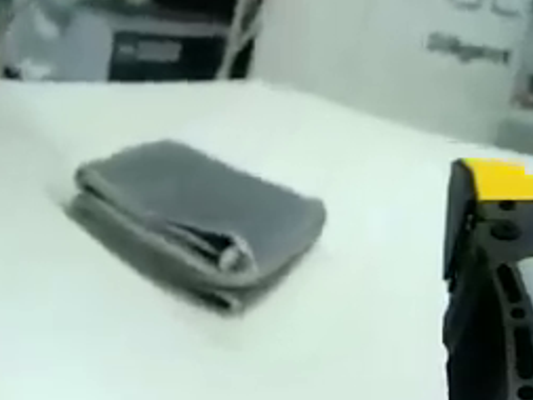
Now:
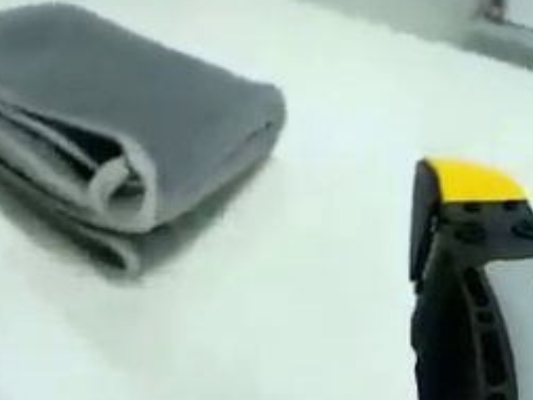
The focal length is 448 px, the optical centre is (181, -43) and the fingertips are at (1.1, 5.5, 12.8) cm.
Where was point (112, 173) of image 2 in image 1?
[230, 255]
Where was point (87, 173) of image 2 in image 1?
[213, 256]
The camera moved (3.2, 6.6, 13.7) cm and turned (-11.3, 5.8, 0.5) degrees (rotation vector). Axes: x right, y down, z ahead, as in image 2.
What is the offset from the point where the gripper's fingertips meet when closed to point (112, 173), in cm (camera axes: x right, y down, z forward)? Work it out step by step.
Match in image 1: (230, 255)
Lens distortion: too large to triangulate
Estimated depth ≈ 14.8 cm
Right of the camera ≈ -2.5 cm
Down from the camera ≈ 7.9 cm
From the fingertips = (right, down, depth) - fingertips = (-2.5, 7.9, 14.8) - (1.1, 5.5, 12.8) = (-3.6, 2.4, 2.0) cm
Would closing now pinch that exact spot? no
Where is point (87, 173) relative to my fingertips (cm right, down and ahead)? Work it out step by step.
Match in image 1: (213, 256)
Lens distortion: too large to triangulate
Estimated depth ≈ 17.2 cm
Right of the camera ≈ -4.0 cm
Down from the camera ≈ 9.2 cm
From the fingertips = (right, down, depth) - fingertips = (-4.0, 9.2, 17.2) - (1.1, 5.5, 12.8) = (-5.1, 3.7, 4.4) cm
Would closing now pinch that exact spot? no
